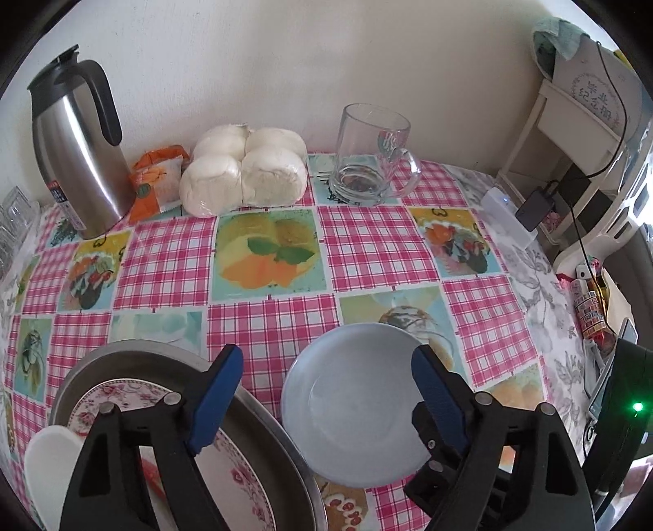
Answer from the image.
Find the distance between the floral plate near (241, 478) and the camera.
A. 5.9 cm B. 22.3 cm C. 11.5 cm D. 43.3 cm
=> C
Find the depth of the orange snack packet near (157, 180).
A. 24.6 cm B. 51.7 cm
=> A
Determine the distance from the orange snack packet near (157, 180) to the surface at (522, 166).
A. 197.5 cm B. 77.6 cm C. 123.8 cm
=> B
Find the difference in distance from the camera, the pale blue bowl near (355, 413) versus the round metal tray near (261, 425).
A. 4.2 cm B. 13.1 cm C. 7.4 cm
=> A
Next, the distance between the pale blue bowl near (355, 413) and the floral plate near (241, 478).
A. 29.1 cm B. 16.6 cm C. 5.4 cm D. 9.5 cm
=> D
